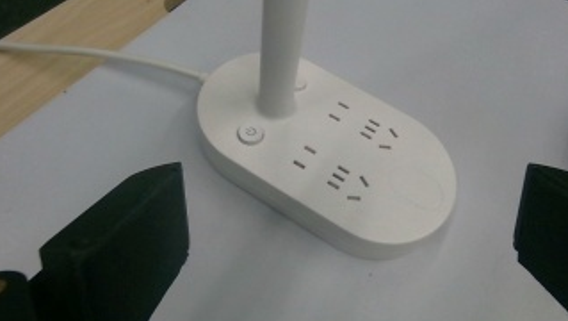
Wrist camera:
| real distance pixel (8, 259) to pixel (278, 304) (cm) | 15 |
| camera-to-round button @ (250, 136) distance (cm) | 24 |
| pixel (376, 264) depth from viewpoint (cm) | 24 |
